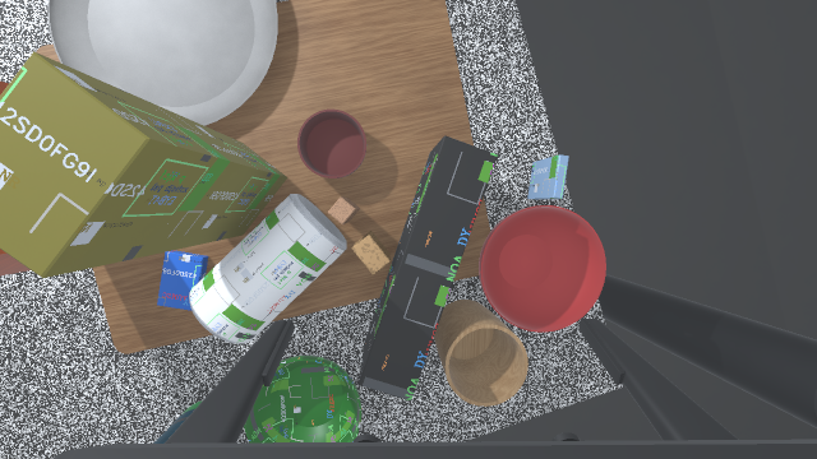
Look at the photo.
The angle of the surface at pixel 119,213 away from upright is 0 deg.
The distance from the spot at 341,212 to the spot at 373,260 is 4.8cm.
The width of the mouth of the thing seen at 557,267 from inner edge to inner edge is 10.8cm.
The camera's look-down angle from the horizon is 85 deg.
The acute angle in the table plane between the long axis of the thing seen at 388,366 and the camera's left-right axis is 71 deg.
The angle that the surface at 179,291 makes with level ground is 0 deg.
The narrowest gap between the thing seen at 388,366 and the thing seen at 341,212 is 4.5cm.
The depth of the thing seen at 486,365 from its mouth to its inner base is 8.2cm.
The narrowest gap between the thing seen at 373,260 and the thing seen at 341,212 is 1.9cm.
